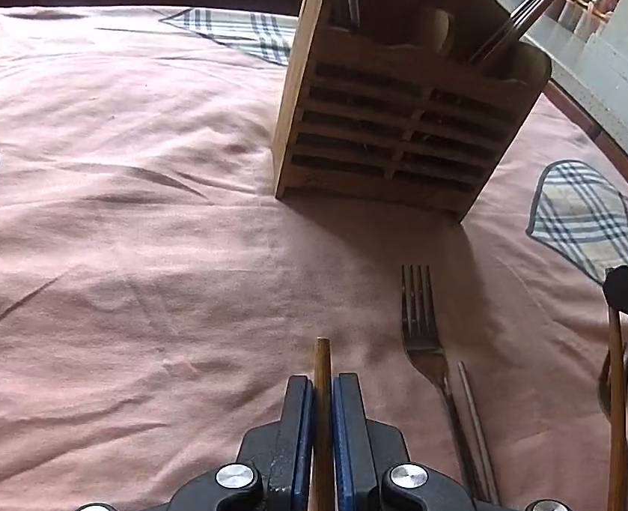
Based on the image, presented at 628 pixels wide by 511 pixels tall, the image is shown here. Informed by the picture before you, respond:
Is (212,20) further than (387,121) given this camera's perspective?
Yes

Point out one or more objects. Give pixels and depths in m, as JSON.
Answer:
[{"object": "pink cloth", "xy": [78, 243], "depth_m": 0.221}, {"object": "fork", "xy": [426, 326], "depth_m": 0.245}, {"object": "wooden utensil holder", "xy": [400, 131], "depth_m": 0.264}, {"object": "metal chopstick", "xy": [477, 431], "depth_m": 0.206}]

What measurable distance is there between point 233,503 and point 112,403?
127 mm

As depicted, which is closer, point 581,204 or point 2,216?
point 2,216

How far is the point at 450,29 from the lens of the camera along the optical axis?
0.718ft

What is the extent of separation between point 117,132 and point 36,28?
0.789 feet

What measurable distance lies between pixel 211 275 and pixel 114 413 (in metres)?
0.09

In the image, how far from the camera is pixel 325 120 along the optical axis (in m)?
0.25

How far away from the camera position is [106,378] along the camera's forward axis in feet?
0.59

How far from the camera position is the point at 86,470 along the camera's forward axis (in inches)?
5.86

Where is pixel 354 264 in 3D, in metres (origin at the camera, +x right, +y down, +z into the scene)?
(0.023, 0.005, 0.264)

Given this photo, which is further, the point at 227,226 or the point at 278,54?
the point at 278,54

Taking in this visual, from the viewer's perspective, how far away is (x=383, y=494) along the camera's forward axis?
0.236ft

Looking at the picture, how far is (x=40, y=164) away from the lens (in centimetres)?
25.2

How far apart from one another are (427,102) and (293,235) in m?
0.11

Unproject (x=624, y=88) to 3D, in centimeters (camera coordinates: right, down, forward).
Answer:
(58.3, -32.1, 68.6)

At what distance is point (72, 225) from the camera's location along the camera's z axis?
0.23 m

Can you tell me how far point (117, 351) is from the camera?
0.19 meters
